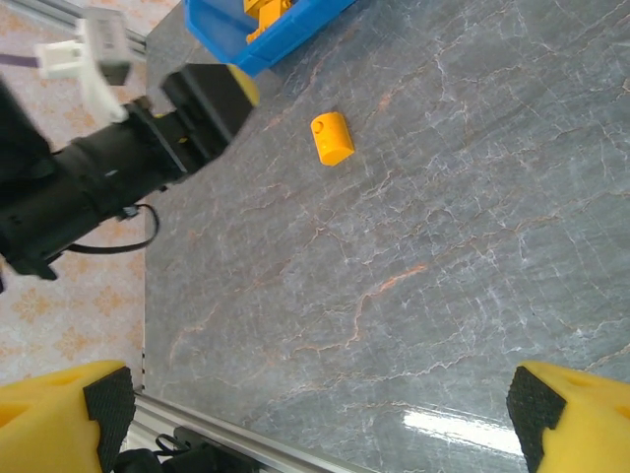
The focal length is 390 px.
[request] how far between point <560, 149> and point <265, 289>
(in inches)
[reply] About 13.7in, straight-line.
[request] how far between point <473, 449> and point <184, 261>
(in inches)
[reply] About 19.2in, straight-line.
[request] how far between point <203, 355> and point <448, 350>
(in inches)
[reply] About 15.3in, straight-line.
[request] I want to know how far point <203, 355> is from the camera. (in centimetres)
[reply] Approximately 57.6cm.
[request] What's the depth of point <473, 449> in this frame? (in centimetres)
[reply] It's about 30.7cm away.
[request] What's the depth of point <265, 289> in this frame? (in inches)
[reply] About 19.2in from the camera.
